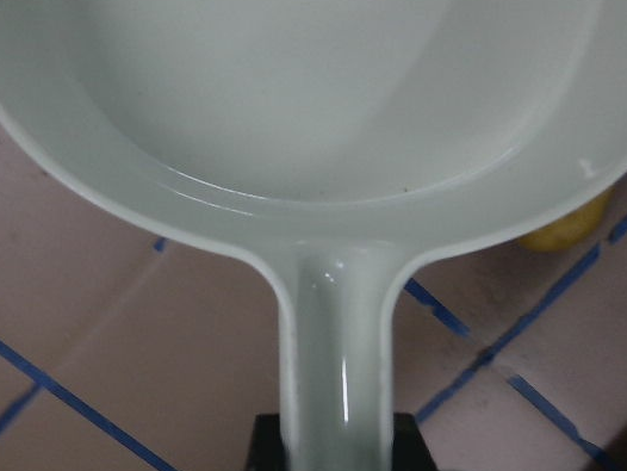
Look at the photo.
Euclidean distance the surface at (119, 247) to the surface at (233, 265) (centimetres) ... 8.2
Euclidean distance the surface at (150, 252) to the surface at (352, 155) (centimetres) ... 23.9
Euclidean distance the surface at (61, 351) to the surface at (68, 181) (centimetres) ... 31.1
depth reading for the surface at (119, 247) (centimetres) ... 39.2
